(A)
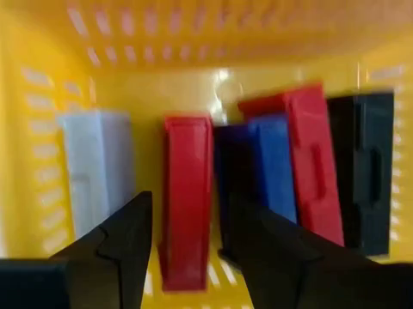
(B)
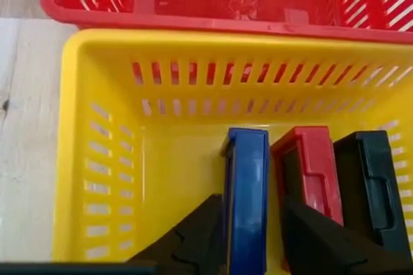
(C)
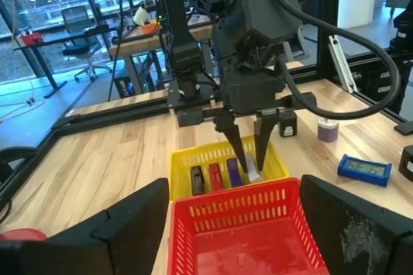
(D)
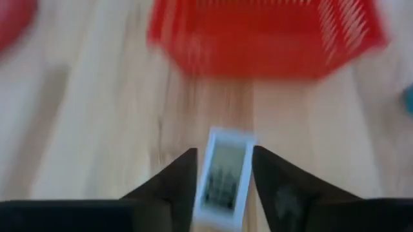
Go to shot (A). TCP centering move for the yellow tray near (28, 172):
left: 1.9in, up: 1.0in
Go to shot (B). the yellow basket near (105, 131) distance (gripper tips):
2.5in
